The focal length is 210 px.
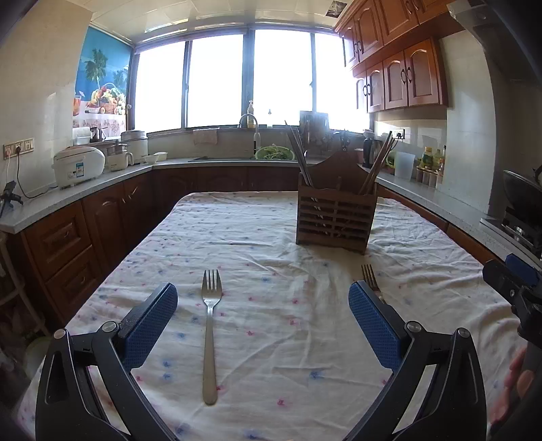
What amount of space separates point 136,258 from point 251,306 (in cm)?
23.5

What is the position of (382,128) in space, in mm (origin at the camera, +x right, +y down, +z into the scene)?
(1214, -941, 1673)

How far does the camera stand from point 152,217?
4.673 feet

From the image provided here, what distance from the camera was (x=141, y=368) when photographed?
0.145 meters

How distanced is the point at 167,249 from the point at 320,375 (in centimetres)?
33.2

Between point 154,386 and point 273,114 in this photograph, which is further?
point 273,114

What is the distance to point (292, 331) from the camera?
0.211 m

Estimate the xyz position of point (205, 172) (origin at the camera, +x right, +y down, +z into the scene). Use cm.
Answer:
(-37.5, -34.0, 136.1)

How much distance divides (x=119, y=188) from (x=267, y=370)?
1220 millimetres

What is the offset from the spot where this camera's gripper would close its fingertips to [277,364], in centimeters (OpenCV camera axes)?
(1.6, 10.3, 4.0)

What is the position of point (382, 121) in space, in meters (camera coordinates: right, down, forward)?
(1.213, -1.001, 1.650)

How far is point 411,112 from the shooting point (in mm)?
1000

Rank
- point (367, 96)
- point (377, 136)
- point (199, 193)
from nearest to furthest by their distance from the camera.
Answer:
point (199, 193)
point (367, 96)
point (377, 136)

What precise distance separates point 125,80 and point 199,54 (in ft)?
2.857

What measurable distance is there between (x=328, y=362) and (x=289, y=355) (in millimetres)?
41

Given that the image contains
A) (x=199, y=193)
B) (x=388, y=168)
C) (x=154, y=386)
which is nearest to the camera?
(x=154, y=386)

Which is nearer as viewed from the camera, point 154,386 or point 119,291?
point 154,386

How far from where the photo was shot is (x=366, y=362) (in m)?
0.160

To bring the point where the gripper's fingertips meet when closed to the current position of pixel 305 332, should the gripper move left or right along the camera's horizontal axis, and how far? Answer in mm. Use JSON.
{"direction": "right", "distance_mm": 50}

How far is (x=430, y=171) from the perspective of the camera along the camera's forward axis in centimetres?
87.5

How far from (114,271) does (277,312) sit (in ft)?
0.907

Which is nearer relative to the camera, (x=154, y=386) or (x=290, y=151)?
(x=154, y=386)

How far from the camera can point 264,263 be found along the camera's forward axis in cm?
34.0

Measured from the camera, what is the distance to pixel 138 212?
1223 millimetres

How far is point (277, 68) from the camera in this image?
66.46 inches

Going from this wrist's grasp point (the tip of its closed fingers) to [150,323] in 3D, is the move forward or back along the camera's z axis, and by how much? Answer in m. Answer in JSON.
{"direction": "back", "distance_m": 0.054}

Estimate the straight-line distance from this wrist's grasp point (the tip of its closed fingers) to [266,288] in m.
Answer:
0.161
